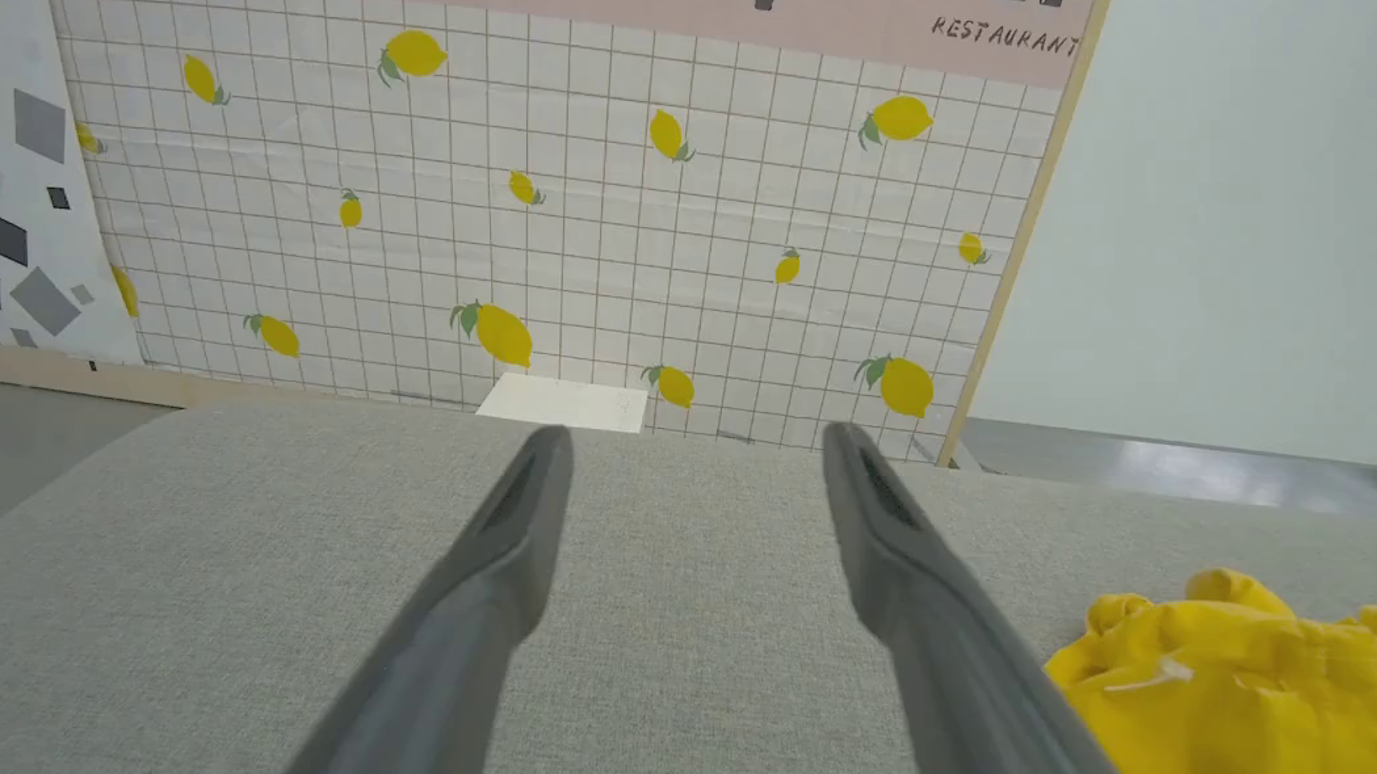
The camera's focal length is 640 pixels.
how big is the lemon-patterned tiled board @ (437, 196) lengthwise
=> Estimated 1.210 metres.
